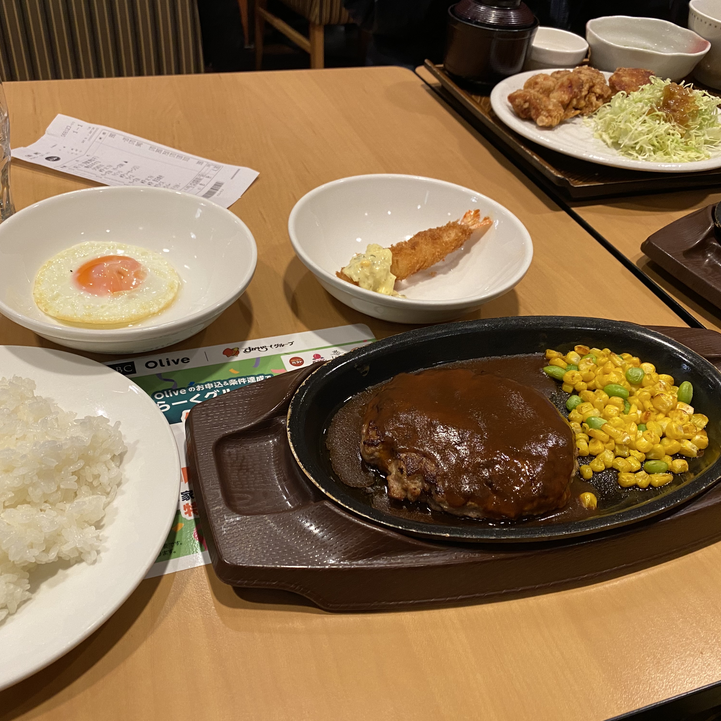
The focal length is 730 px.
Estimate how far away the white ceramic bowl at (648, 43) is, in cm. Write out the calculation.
Edge pixels: (586, 32), (709, 49)
True size ≈ 14.2 cm
Size in pixels = √((709 - 586)² + (49 - 32)²) = 124 px
Depth = focal length × true size / size in pixels = 730 × 14.2 / 124 = 83.6 cm
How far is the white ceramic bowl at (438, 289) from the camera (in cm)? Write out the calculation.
Edge pixels: (291, 242), (532, 242)
True size ≈ 16.3 cm
Size in pixels = 532 - 291 = 241 px
Depth = focal length × true size / size in pixels = 730 × 16.3 / 241 = 49.4 cm
